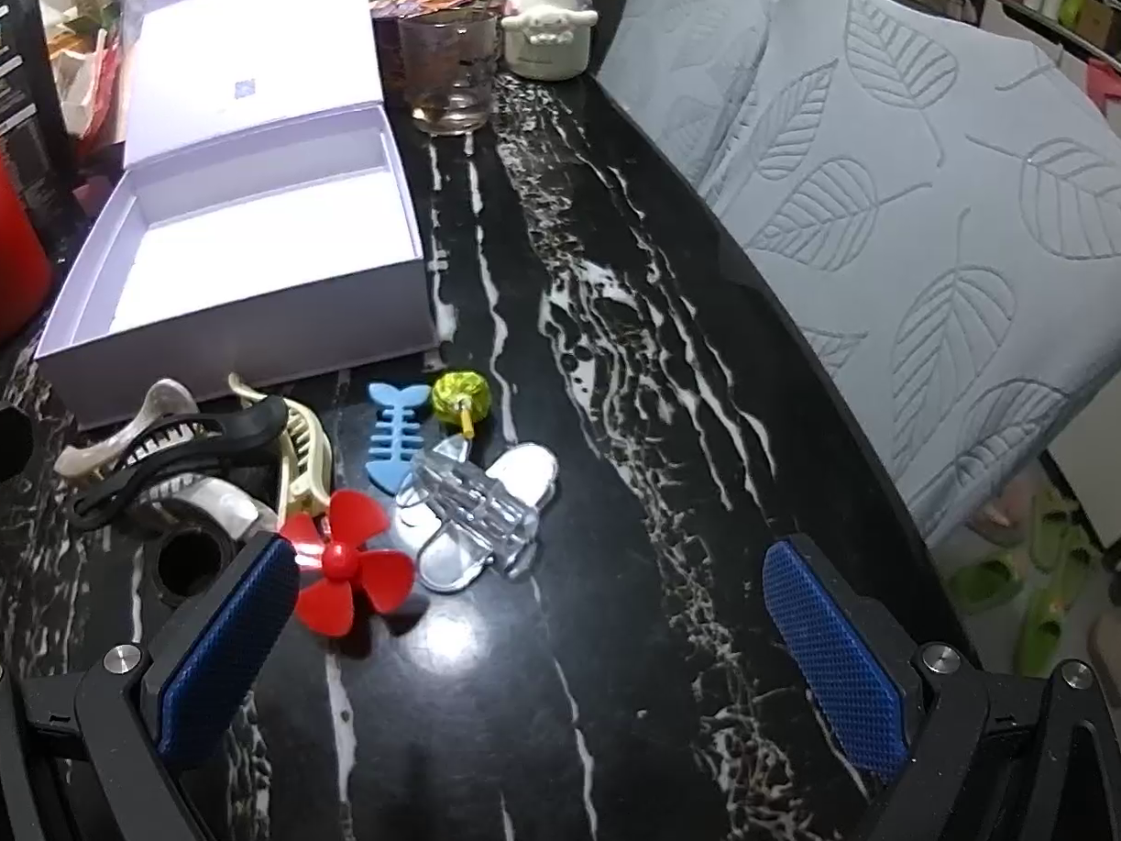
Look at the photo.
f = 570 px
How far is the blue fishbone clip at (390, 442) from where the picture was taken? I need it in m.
approximately 0.246 metres

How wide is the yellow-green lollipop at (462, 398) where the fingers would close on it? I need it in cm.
approximately 2.8 centimetres

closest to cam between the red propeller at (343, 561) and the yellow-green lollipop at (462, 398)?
the red propeller

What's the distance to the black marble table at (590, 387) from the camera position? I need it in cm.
approximately 28.0 centimetres

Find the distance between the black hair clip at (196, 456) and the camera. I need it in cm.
approximately 19.6 centimetres

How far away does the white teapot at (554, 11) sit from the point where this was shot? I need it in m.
approximately 0.502 metres

